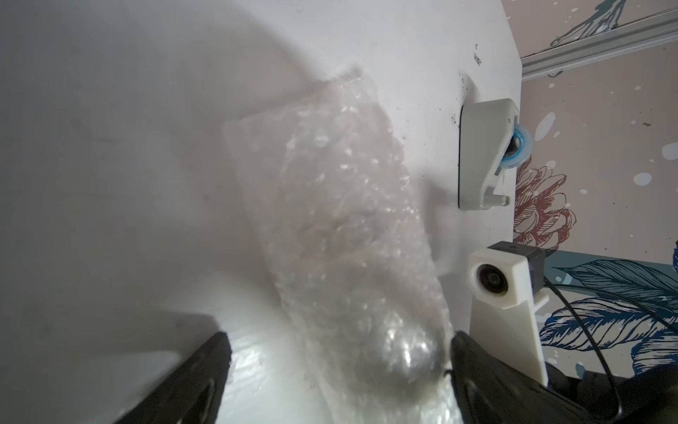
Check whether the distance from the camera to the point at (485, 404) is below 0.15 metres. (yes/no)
Yes.

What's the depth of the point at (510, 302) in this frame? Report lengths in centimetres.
Approx. 15.9 centimetres.

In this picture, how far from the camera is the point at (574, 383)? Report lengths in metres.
Approx. 0.195 metres.

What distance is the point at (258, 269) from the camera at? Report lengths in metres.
Approx. 0.104 metres.

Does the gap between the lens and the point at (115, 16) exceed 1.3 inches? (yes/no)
Yes.

